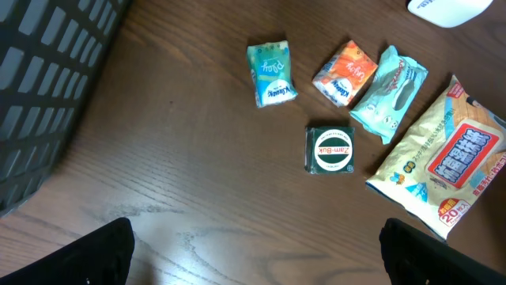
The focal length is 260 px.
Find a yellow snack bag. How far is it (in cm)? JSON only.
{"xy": [436, 172], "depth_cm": 34.4}
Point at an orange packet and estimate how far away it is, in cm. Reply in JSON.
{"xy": [343, 75], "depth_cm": 33.1}
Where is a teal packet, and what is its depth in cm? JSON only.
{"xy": [380, 110], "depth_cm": 34.0}
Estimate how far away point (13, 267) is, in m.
0.305
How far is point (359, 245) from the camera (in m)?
0.388
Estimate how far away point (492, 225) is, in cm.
43.4
